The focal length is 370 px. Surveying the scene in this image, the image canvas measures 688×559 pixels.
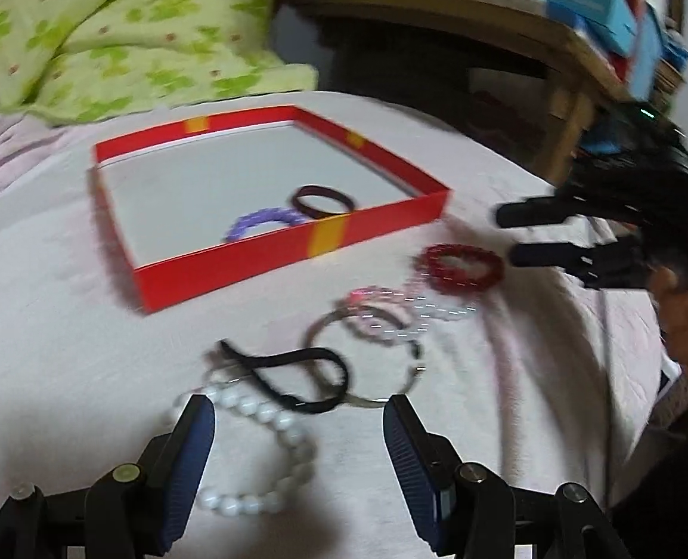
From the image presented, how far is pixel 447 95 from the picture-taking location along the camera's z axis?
87.4cm

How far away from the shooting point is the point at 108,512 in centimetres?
5.1

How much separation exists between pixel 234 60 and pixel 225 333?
770 millimetres

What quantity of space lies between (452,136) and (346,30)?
0.710m

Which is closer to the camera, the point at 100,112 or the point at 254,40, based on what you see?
the point at 100,112

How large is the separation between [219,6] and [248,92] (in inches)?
13.50

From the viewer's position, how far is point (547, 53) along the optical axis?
0.416 meters

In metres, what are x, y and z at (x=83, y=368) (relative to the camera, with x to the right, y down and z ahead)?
(-0.141, 0.047, 0.158)

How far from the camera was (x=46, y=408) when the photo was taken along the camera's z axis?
0.134 metres

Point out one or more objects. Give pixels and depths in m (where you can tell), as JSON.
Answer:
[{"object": "red bead bracelet", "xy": [464, 265]}, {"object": "clear pink bead bracelet", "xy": [391, 311]}, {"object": "wooden shelf", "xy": [504, 23]}, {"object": "red tray", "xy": [238, 268], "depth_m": 0.213}, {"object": "silver ring bracelet", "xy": [406, 354]}, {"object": "white pearl bracelet", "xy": [265, 458]}]

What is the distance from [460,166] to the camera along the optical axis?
17.75 inches

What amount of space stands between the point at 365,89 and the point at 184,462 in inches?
49.63

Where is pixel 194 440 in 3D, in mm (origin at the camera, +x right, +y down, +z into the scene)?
(-41, 45, 89)

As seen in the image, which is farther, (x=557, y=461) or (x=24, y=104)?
(x=24, y=104)

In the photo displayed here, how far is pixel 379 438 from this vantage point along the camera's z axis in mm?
160

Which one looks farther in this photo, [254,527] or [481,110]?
[481,110]

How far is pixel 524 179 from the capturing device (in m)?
0.483

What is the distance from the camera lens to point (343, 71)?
1.084 m
